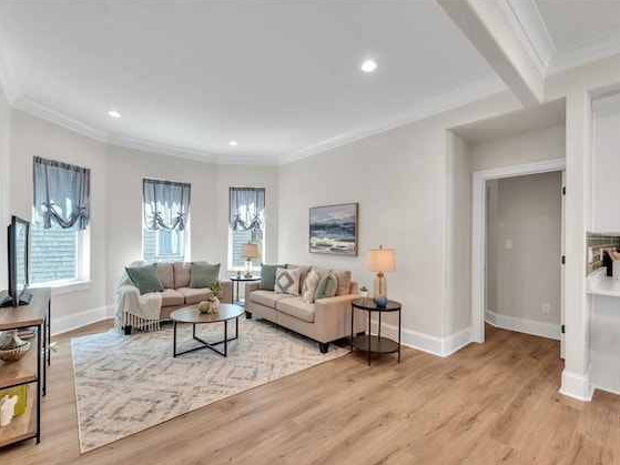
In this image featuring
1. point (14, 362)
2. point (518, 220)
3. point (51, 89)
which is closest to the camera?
point (14, 362)

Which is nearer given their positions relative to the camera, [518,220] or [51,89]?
[51,89]

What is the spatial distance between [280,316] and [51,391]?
240 centimetres

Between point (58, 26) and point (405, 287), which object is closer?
point (58, 26)

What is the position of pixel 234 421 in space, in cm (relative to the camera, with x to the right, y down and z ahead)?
(-55, 137, 221)

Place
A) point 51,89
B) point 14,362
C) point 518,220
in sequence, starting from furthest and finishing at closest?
point 518,220
point 51,89
point 14,362

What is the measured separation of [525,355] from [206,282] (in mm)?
4371

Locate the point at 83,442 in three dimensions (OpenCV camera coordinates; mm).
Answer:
(-1462, 1351, 1925)

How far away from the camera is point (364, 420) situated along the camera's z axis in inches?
89.1

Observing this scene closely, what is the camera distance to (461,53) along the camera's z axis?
2634mm

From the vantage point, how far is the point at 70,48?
98.1 inches

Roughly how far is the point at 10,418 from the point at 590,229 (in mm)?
4606

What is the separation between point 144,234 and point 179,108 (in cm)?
251

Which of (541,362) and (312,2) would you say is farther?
(541,362)

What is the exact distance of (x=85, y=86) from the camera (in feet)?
10.3

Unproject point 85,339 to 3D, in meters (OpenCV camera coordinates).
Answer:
(-2.82, 1.34, 3.75)

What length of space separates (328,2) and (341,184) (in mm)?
2853

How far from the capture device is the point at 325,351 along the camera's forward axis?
3.50 meters

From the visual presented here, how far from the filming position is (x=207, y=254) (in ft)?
19.1

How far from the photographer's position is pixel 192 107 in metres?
3.67

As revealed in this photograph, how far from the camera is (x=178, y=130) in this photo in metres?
4.51

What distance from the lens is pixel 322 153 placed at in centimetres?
511

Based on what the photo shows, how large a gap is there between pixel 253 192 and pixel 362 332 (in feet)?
11.4
